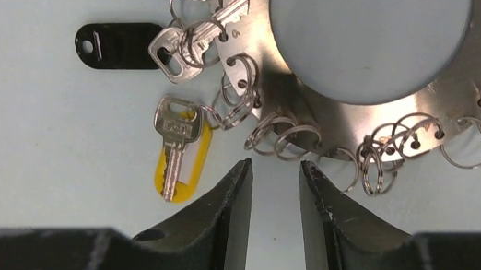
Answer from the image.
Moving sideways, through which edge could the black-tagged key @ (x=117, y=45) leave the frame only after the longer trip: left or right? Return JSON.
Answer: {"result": "right"}
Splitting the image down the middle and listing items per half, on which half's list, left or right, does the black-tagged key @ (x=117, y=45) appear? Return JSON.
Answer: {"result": "left"}
